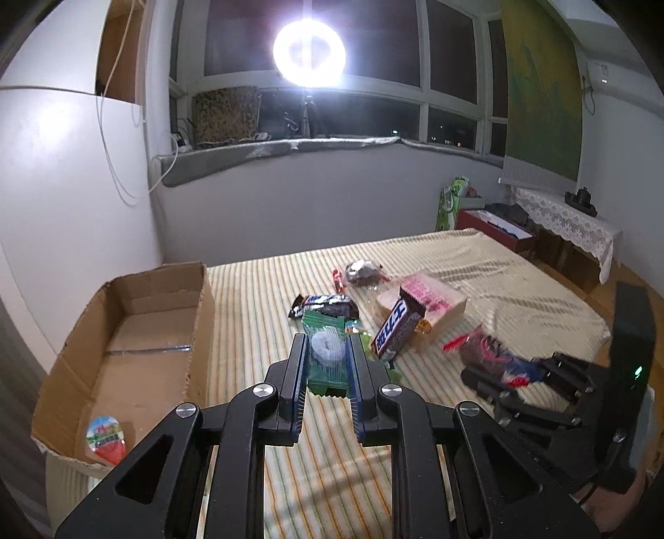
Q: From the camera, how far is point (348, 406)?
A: 0.199 m
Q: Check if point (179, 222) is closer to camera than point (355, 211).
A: Yes
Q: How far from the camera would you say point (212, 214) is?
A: 0.738 m
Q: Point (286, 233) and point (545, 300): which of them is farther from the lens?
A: Point (286, 233)
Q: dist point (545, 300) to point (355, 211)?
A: 0.705 m
